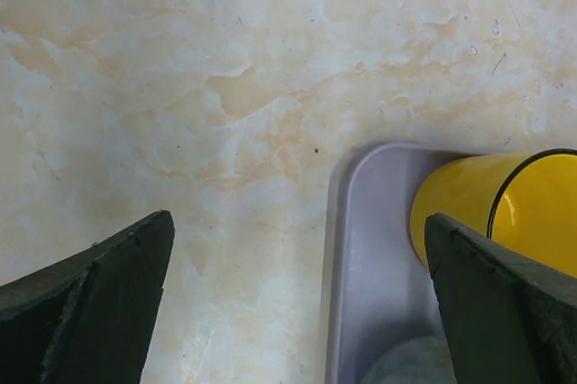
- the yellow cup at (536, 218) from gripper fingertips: 0.192 m
